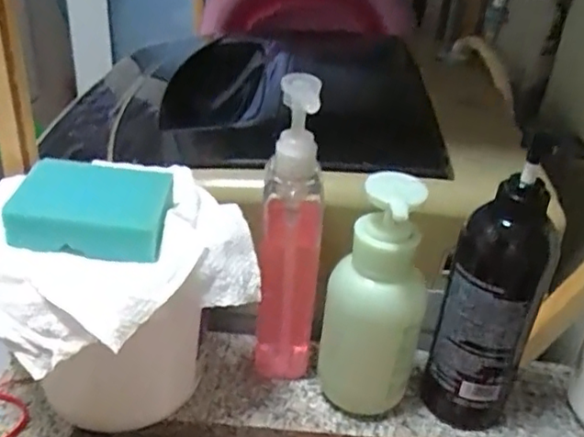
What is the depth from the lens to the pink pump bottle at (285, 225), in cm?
47.1
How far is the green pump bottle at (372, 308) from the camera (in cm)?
45.6
